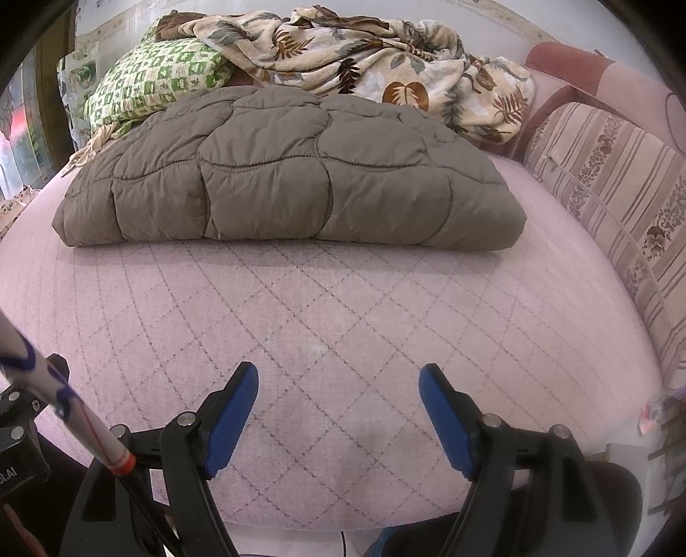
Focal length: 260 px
What depth would a depth sensor at the camera report for the bed @ (343, 309) in inches? Round it. Reply in plain English.
Close to 8 inches.
I need the actual distance from the bed @ (343, 309) to the point at (163, 199), not the on-screen one. Use inches. Round it. Reply in plain English.
Estimated: 7 inches.
How far is it from the point at (466, 249) over to the point at (325, 154) in inches? Round it. Reply in plain English.
It's about 7 inches.
Is the point at (285, 468) less than 3.4 inches away from where the picture was taken?
no
How far from the camera would you say the point at (325, 154) is in inches? Round it. Reply in plain English.
Roughly 7 inches.
